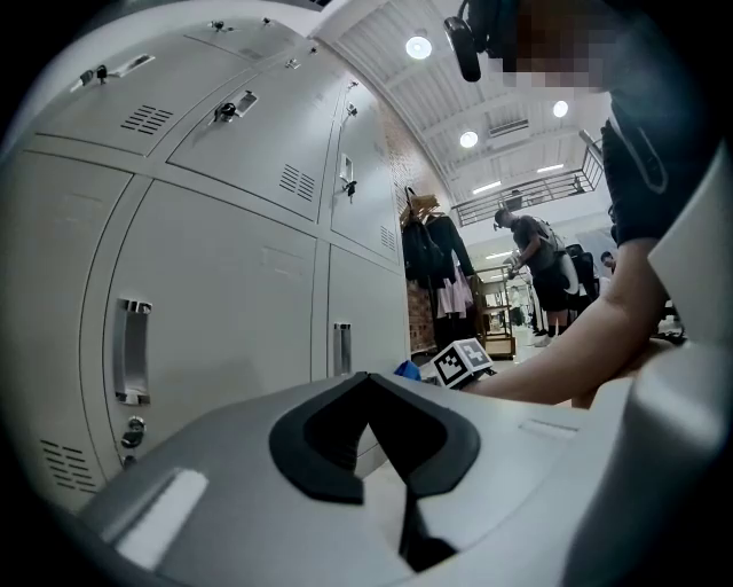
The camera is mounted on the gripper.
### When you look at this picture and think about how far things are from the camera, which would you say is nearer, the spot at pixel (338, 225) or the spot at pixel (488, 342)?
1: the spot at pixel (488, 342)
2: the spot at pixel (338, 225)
2

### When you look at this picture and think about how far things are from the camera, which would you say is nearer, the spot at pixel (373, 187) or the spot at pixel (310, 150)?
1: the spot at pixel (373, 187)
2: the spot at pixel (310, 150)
2

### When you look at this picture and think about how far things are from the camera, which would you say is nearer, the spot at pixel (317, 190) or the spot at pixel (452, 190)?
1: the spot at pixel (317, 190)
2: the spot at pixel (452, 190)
1

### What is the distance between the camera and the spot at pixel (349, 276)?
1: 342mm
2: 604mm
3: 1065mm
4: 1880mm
1

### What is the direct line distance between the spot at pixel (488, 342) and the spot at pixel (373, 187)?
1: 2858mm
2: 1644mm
2

